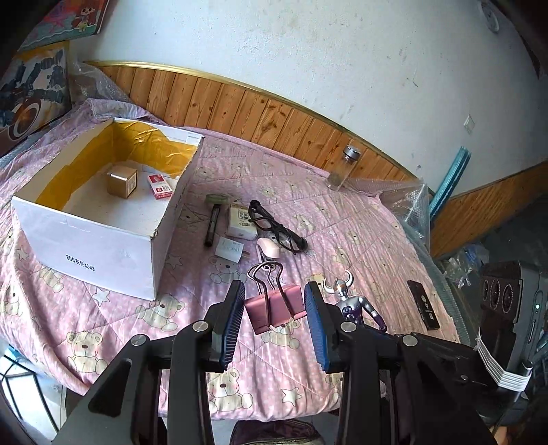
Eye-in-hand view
[INFO] the black razor depth from viewpoint: 382 mm.
[INFO] the white packet at column 241, row 223 depth from viewpoint: 387 mm.
[INFO] the small brown box at column 122, row 180 depth from viewpoint: 304 mm.
[INFO] the pink binder clip depth from viewpoint: 114 mm.
[INFO] the white charger depth from viewpoint: 336 mm.
[INFO] the pink stapler depth from viewpoint: 349 mm.
[INFO] larger camera distance the red-white packet at column 159, row 186 or the white cardboard box at column 102, row 236: The red-white packet.
